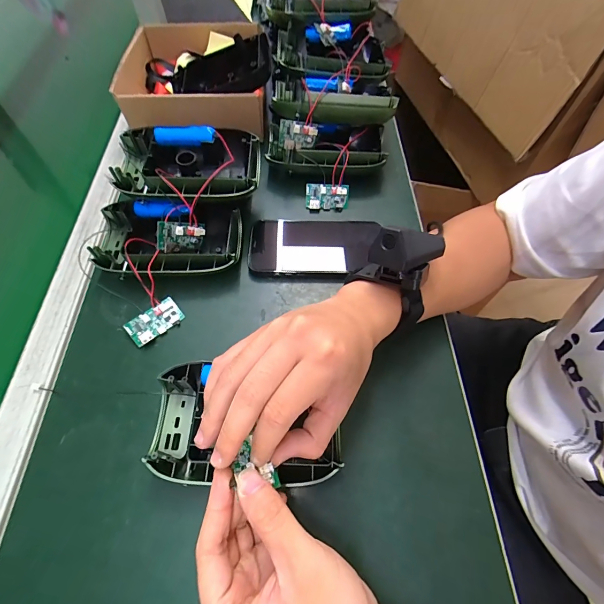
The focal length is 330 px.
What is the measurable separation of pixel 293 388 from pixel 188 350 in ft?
0.628

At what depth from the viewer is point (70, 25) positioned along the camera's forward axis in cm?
126.4

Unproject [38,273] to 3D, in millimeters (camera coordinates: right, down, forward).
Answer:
(-806, -85, 1031)

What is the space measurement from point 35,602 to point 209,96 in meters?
0.548

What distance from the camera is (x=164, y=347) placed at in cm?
34.5

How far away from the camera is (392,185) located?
0.474m

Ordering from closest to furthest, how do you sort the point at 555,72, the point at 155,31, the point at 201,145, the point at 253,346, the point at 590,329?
the point at 253,346, the point at 590,329, the point at 201,145, the point at 555,72, the point at 155,31

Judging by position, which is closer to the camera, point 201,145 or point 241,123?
point 201,145

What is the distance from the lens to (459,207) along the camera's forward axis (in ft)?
2.482

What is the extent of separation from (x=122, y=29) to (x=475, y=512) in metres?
1.044

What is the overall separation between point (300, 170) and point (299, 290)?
17.7 cm

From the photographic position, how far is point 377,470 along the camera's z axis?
0.925 ft

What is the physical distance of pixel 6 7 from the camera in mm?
1213

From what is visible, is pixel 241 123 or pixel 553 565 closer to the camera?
pixel 553 565

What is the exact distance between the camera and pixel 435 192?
743 mm

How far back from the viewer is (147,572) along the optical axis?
0.814 ft

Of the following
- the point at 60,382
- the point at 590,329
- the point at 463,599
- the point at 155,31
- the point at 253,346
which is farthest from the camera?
the point at 155,31

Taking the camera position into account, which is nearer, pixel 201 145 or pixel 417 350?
pixel 417 350

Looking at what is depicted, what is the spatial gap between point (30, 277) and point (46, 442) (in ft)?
3.164

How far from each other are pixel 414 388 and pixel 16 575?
1.170 ft

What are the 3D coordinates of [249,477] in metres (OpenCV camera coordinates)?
(-0.032, 0.107, 0.198)

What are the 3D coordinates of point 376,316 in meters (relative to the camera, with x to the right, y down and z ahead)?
(0.059, 0.012, 0.266)

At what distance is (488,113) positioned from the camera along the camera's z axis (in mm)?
578
